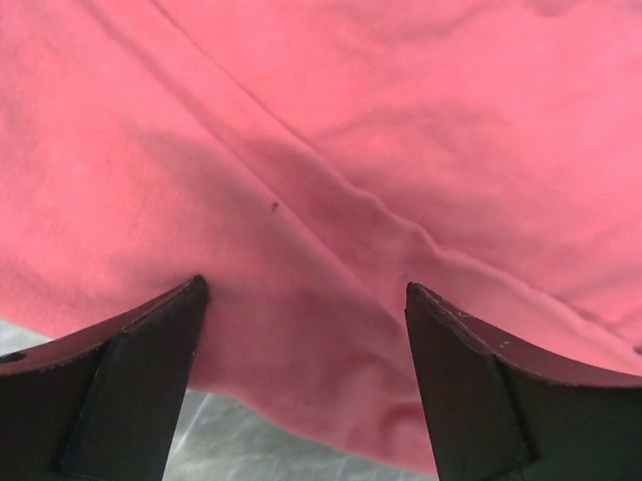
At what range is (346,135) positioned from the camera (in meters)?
0.153

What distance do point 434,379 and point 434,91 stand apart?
11.0cm

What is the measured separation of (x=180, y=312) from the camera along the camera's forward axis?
0.125 m

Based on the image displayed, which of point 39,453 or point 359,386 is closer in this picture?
point 39,453

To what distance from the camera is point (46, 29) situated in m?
0.128

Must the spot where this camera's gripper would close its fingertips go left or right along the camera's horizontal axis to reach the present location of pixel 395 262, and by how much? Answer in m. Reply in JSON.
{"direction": "right", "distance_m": 0.038}

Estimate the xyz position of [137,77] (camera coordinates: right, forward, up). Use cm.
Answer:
(-6.3, 13.6, 5.8)

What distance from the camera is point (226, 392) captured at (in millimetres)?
163

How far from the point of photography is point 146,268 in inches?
5.78

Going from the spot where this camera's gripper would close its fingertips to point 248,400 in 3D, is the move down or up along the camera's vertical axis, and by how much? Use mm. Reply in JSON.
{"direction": "down", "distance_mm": 49}

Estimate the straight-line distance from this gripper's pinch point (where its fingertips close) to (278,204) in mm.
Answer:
34

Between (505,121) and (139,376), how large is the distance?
0.540 feet

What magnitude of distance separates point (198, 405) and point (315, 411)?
0.050m

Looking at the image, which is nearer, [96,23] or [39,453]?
[39,453]

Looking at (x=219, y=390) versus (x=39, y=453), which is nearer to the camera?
(x=39, y=453)

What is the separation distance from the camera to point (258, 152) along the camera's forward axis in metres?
0.148

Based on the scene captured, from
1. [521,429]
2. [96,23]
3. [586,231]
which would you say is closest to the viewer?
[521,429]

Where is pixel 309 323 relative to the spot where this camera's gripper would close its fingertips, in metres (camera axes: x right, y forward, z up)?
(0.002, 0.015, -0.016)

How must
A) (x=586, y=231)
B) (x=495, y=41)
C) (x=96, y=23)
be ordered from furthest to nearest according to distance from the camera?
(x=586, y=231)
(x=495, y=41)
(x=96, y=23)

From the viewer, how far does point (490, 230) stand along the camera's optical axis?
17.4 cm

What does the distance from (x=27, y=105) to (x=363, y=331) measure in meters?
0.149

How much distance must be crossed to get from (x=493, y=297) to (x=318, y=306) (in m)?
0.081

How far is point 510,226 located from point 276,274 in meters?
0.106

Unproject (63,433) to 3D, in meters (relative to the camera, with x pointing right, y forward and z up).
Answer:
(-0.046, 0.070, -0.034)

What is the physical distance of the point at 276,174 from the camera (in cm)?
15.1

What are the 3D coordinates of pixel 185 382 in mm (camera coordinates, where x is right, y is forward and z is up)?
(-45, 129, -46)

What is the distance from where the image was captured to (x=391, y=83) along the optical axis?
0.502 ft
